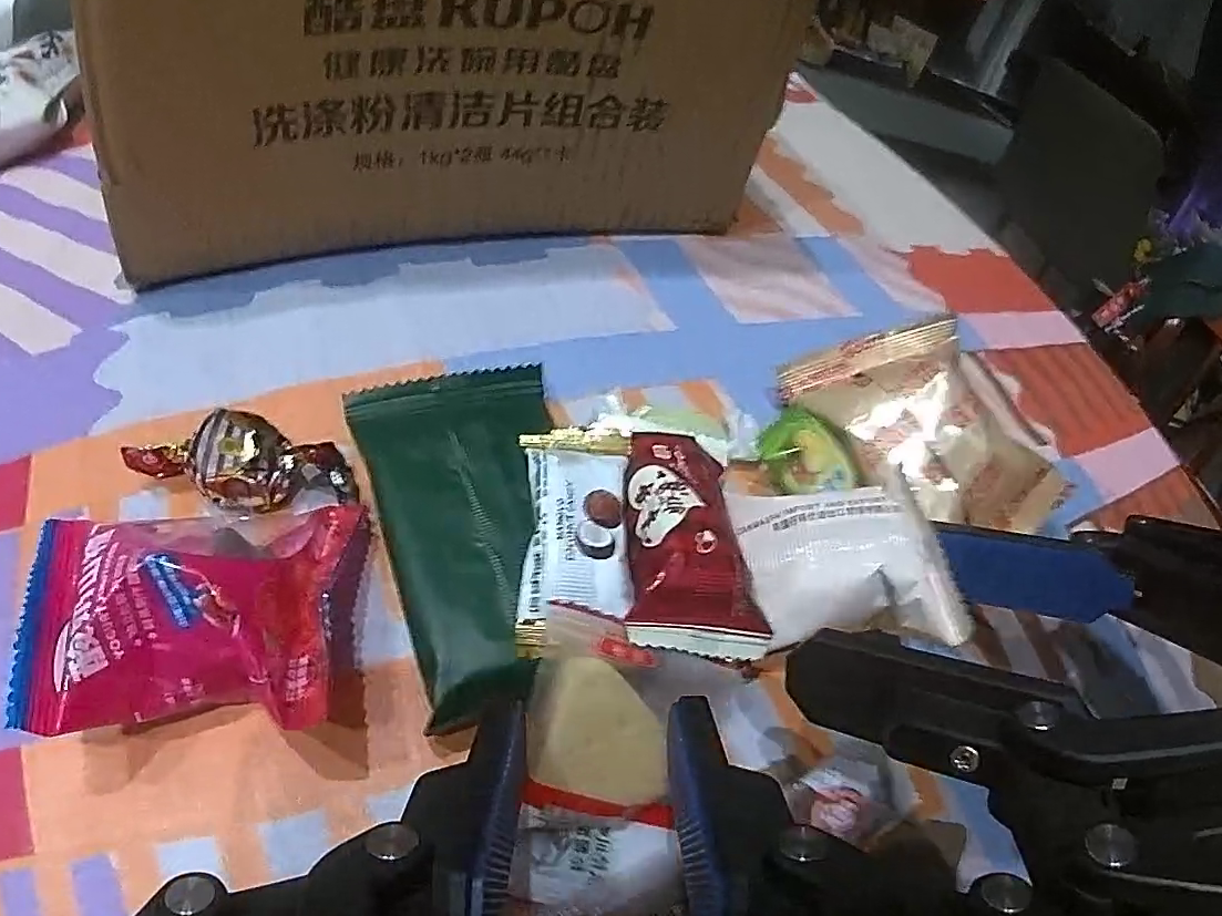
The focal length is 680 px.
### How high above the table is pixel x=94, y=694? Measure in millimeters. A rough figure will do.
22

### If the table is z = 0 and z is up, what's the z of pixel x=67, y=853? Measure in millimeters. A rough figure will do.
0

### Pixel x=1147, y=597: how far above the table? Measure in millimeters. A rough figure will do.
57

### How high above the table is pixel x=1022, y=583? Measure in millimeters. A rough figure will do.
37

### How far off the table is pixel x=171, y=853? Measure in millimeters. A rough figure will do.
0

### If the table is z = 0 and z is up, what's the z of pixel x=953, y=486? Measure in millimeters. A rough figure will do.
23

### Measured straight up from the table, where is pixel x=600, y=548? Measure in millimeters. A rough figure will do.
19

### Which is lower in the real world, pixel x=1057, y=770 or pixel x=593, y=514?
pixel x=593, y=514

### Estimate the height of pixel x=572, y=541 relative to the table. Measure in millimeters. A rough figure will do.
19

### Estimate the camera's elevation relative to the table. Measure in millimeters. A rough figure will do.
138

